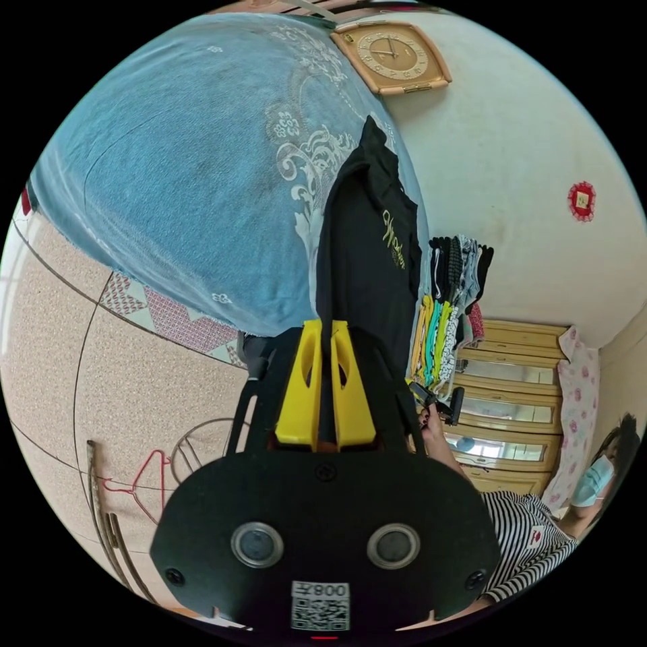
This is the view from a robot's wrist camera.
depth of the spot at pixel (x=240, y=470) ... 1.8 inches
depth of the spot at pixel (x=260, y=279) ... 8.8 inches
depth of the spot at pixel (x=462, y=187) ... 33.9 inches
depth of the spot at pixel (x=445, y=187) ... 36.5 inches
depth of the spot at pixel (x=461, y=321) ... 65.0 inches
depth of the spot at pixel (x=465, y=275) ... 42.7 inches
